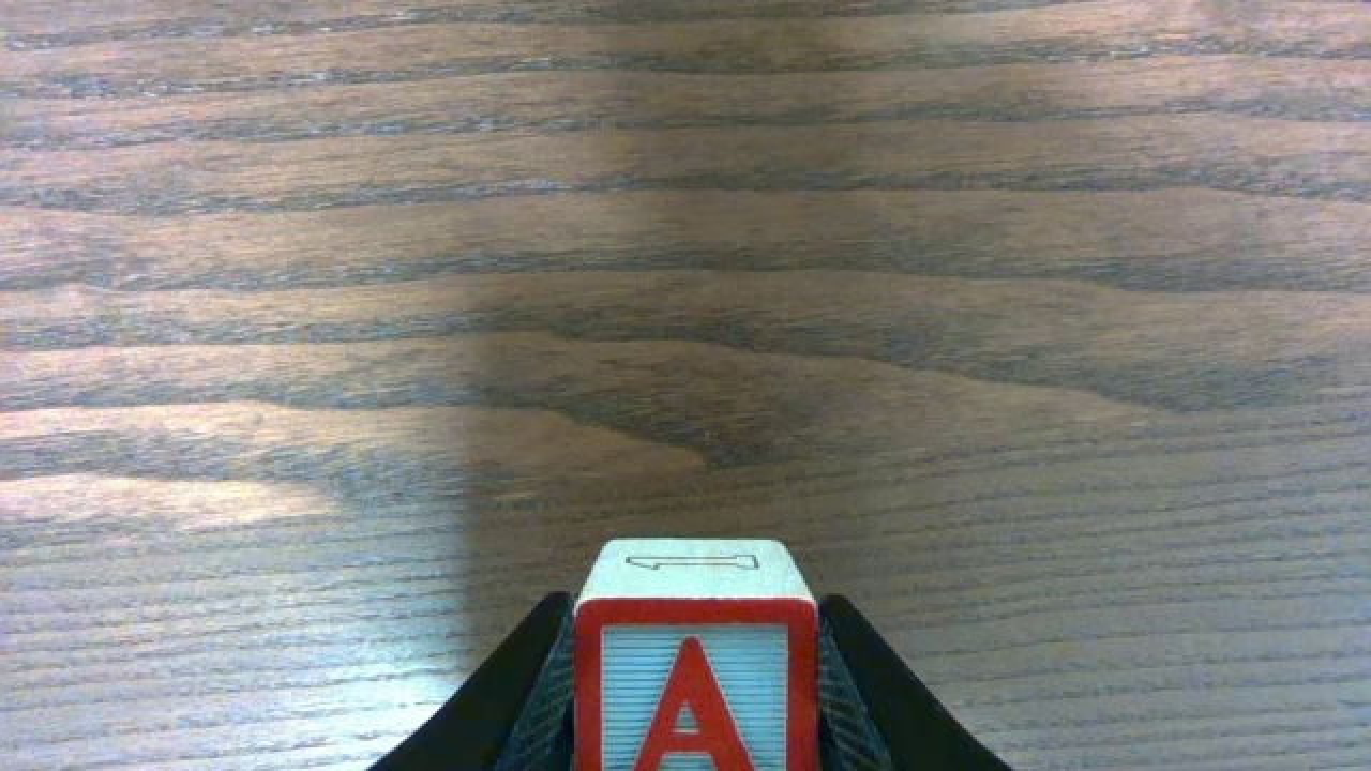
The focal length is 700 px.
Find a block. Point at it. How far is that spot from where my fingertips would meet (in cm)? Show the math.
Where the fingertips would meet: at (683, 633), depth: about 9.5 cm
Block: at (697, 611), depth: about 8.3 cm
Forward = object depth - fingertip depth = 8.3 - 9.5 = -1.2 cm
Right of the fingertips: about 0.2 cm
Down from the fingertips: about -0.7 cm
Total distance = sqrt(forward^2 + right^2 + down^2) = sqrt((-1.2)^2 + 0.2^2 + (-0.7)^2) = 1.4 cm
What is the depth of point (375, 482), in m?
0.11
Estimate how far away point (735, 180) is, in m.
0.12
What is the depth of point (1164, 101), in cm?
11.6
